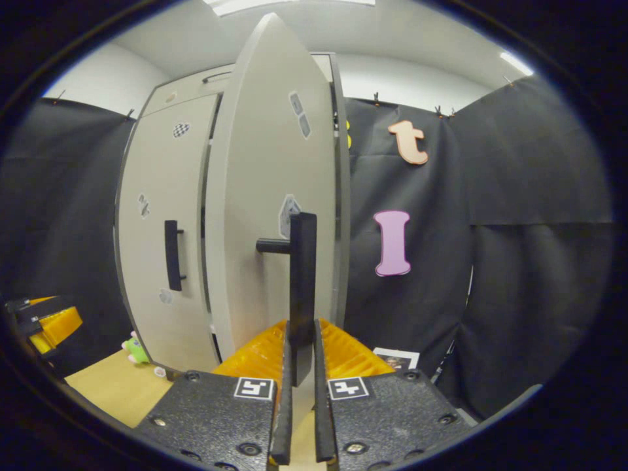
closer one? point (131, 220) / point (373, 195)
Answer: point (131, 220)
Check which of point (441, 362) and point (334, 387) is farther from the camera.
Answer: point (441, 362)
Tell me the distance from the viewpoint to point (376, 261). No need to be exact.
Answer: roughly 79 centimeters
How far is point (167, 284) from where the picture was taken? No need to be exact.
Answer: roughly 31 centimeters
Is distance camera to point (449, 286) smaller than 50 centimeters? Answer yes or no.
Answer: no
